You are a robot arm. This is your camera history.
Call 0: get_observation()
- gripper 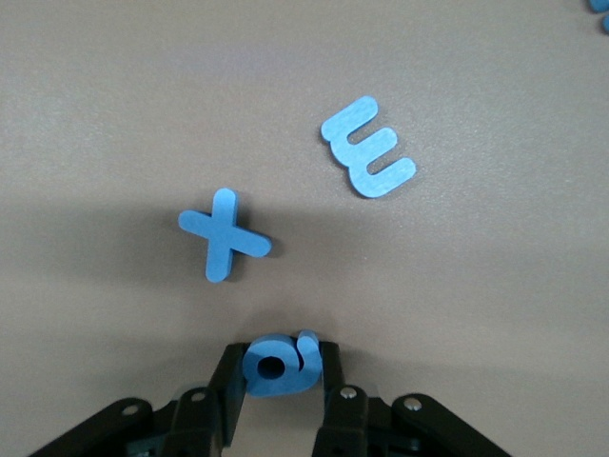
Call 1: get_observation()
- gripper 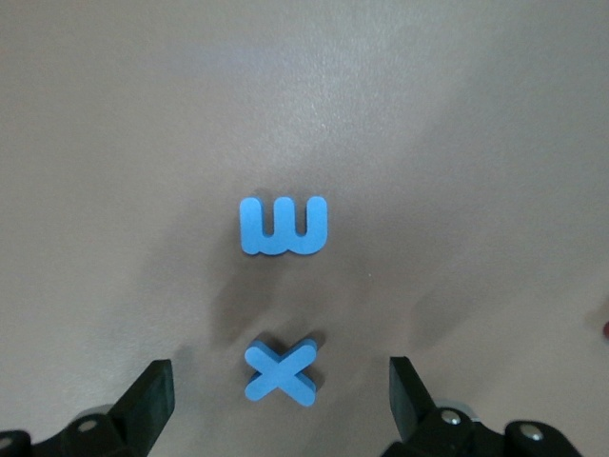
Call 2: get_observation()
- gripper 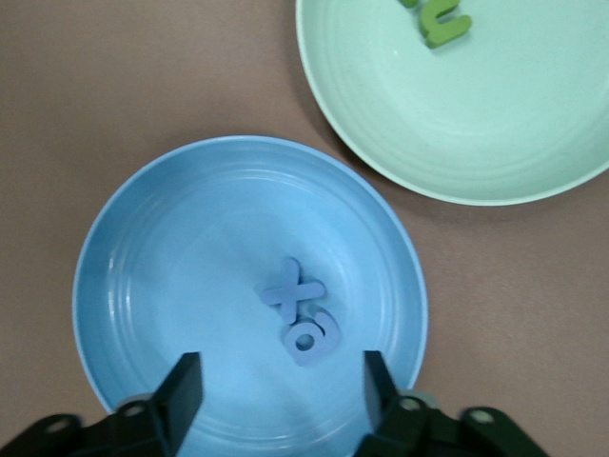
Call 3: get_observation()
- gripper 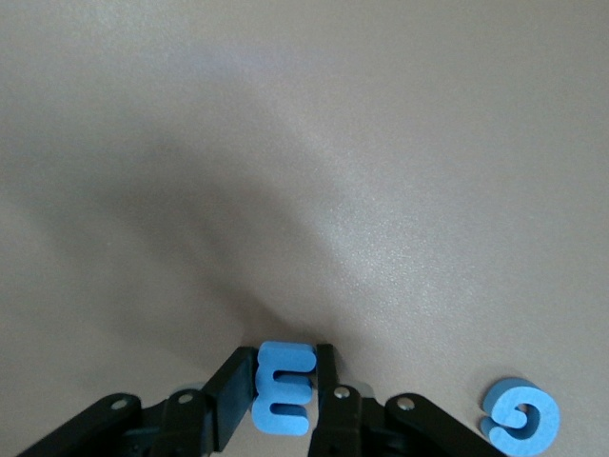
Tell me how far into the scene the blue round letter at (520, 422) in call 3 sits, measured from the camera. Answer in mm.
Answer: 156 millimeters
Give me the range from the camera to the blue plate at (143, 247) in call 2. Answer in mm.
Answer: 227 millimeters
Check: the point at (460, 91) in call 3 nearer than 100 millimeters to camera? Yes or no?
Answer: no
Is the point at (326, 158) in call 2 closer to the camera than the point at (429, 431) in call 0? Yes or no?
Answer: no
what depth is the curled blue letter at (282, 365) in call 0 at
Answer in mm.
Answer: 152 millimeters
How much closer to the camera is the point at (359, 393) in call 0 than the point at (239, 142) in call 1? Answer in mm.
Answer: 39 millimeters
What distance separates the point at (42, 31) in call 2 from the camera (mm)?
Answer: 230 millimeters
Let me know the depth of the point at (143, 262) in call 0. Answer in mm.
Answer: 153 millimeters
